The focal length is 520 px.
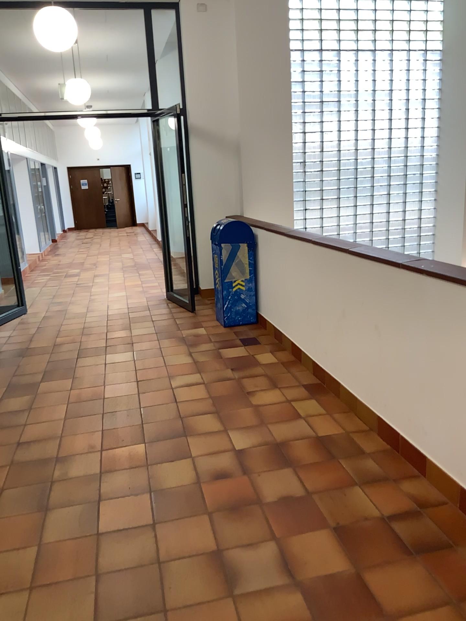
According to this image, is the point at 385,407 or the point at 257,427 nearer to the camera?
the point at 385,407

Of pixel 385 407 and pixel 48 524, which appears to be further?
pixel 385 407

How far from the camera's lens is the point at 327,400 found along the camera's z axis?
11.4ft

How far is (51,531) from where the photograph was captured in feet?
7.54

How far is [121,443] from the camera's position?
302cm

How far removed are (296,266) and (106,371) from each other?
175 centimetres

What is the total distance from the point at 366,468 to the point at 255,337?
2324 mm

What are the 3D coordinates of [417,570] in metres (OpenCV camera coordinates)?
(0.71, 1.02, 1.97)

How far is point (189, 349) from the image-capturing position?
180 inches

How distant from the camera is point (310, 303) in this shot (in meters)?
3.95

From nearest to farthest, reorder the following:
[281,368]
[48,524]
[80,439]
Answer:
[48,524] → [80,439] → [281,368]

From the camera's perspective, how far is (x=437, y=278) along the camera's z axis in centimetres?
236

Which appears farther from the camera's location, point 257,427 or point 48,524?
point 257,427

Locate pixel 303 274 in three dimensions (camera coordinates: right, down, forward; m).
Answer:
(0.56, -0.23, 4.05)

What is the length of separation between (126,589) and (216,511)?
0.56 meters

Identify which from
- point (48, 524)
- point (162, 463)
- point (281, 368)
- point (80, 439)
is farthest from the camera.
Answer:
point (281, 368)

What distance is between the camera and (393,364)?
2.80 metres

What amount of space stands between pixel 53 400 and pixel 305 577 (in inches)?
93.2

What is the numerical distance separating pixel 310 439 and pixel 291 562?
100 centimetres

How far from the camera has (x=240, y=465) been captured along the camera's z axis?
2.73 meters

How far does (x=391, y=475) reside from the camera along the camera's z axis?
2572 millimetres

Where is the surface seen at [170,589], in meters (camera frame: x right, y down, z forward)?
(-0.23, 1.06, 1.92)

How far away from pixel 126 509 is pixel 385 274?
70.3 inches
